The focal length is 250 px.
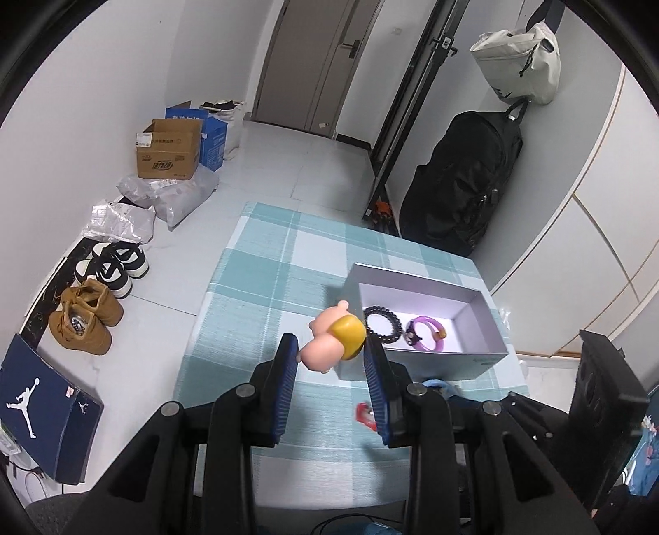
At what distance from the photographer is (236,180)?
1.218m

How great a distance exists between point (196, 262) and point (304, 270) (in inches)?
25.41

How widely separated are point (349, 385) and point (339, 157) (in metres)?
2.011

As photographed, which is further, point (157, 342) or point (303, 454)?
point (157, 342)

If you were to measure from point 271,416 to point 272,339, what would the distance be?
168 mm

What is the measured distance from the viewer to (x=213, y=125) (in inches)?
39.70

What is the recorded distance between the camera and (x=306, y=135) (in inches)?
83.27

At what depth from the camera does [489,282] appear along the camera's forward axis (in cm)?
53.5

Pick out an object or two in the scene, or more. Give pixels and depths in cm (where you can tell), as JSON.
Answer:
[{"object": "purple bracelet", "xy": [424, 332]}, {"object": "grey box", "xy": [482, 358], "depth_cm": 21.8}, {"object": "black bead bracelet", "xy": [382, 323]}, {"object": "teal checked cloth", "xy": [264, 296], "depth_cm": 26.3}]

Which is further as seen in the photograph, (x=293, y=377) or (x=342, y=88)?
(x=342, y=88)

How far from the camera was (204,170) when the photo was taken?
99.9 cm

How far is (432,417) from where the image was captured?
63mm

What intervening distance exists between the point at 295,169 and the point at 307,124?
105.0 cm

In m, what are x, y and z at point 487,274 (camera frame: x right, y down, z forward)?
(0.397, -0.015, 0.550)

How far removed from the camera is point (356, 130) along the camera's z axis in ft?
7.130

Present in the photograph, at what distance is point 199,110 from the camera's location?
87.3 centimetres

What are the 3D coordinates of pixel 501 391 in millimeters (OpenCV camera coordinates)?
(229, 148, 257)

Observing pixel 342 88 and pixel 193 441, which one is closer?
pixel 193 441
